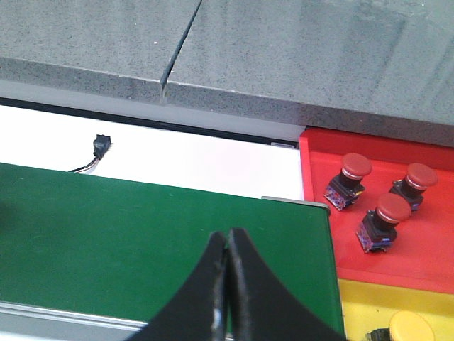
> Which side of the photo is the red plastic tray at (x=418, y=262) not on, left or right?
left
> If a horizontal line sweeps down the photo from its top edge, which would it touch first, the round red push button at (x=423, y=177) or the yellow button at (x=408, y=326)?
the round red push button
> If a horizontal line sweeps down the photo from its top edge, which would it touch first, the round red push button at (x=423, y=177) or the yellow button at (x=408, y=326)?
the round red push button
